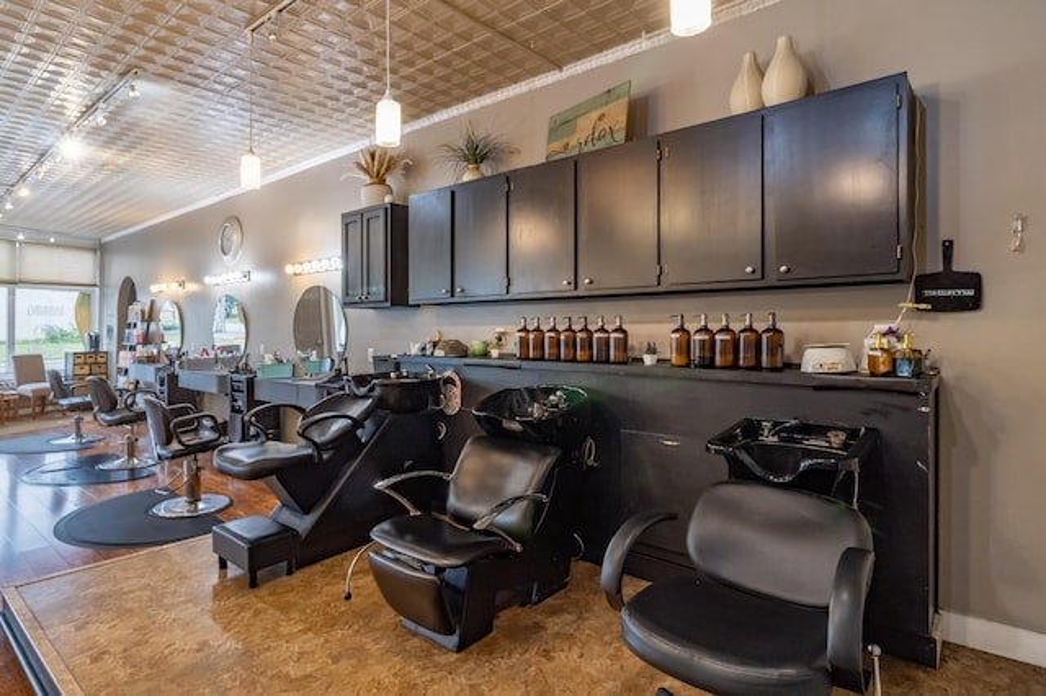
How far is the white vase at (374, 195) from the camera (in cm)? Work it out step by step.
Edges: (360, 195), (392, 195)
Physical span ≈ 26.7 cm
Span in the image = 392 - 360 = 32 px
Focal length ≈ 570 px
Distance = focal length * physical span / span in the image = 570 * 26.7 / 32 = 475.6 cm
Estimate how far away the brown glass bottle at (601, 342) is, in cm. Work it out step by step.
Edges: (600, 315), (600, 363)
Physical span ≈ 27.9 cm
Span in the image = 363 - 315 = 48 px
Distance = focal length * physical span / span in the image = 570 * 27.9 / 48 = 331.3 cm
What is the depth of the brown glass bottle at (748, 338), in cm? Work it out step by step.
Edges: (748, 312), (748, 370)
Physical span ≈ 27.8 cm
Span in the image = 370 - 312 = 58 px
Distance = focal length * physical span / span in the image = 570 * 27.8 / 58 = 273.2 cm
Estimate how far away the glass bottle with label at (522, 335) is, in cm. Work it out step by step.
Edges: (522, 316), (522, 360)
Physical span ≈ 28.1 cm
Span in the image = 360 - 316 = 44 px
Distance = focal length * physical span / span in the image = 570 * 28.1 / 44 = 364.0 cm
